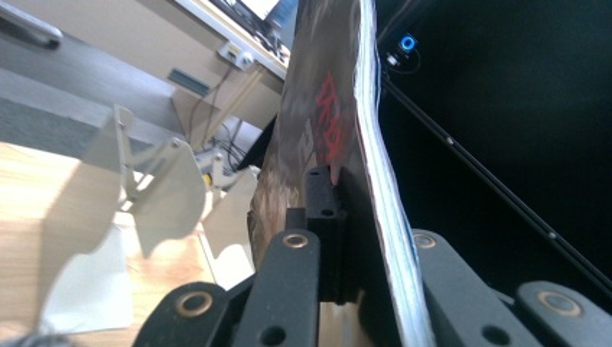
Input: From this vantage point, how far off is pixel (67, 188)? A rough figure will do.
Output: It's roughly 13 in from the lens.
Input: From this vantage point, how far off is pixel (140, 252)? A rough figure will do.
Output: It's roughly 16 in from the lens.
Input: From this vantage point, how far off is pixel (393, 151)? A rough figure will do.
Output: It's roughly 57 in from the lens.
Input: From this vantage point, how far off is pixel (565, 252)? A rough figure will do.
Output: It's roughly 40 in from the lens.
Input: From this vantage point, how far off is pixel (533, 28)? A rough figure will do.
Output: It's roughly 45 in from the lens.
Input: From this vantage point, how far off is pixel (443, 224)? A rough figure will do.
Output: It's roughly 50 in from the lens.
